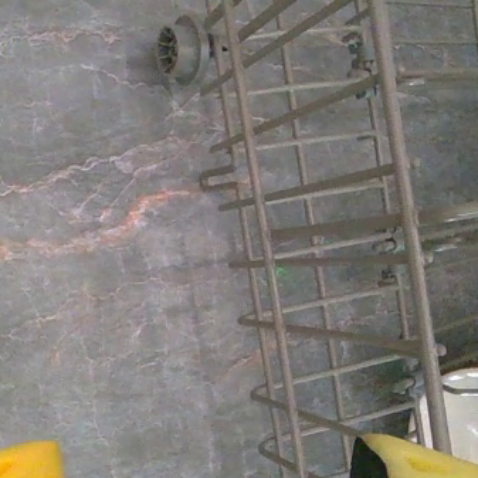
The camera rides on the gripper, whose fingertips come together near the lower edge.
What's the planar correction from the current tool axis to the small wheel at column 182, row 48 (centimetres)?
left by 1.3 cm and up by 4.5 cm
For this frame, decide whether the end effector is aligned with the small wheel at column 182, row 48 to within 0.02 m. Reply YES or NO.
NO
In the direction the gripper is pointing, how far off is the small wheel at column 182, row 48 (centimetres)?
~23.1 cm
